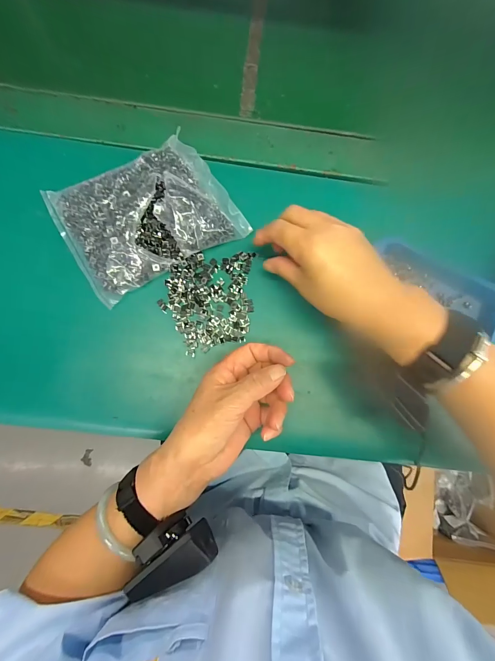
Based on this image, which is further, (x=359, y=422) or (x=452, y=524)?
(x=452, y=524)

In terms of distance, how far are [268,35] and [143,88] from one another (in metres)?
0.188

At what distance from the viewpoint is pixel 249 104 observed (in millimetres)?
356

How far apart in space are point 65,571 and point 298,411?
0.862ft

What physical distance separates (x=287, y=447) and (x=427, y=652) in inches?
8.04

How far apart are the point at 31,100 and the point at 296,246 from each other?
33.2cm

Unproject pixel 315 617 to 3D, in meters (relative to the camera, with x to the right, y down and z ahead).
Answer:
(0.043, 0.181, 0.191)

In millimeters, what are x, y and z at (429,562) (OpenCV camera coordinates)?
(481, 613, 798)

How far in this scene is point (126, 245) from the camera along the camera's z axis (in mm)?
295

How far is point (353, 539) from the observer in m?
0.262

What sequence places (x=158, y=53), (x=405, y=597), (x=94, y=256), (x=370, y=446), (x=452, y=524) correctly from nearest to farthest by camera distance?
1. (x=405, y=597)
2. (x=94, y=256)
3. (x=370, y=446)
4. (x=158, y=53)
5. (x=452, y=524)

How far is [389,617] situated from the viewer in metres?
0.192

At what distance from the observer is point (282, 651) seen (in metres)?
0.171

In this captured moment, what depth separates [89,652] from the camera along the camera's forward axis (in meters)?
0.199

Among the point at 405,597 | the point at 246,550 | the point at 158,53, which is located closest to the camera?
the point at 405,597

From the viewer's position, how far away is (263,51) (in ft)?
1.198

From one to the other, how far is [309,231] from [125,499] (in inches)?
10.41

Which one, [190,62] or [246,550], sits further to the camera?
[190,62]

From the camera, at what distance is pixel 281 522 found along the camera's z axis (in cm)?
28.5

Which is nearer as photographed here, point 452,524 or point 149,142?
point 149,142

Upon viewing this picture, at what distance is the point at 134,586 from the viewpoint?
228mm

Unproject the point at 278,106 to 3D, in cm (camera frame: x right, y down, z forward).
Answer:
(3.7, -26.6, 35.9)

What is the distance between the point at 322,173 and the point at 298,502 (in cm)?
38.8
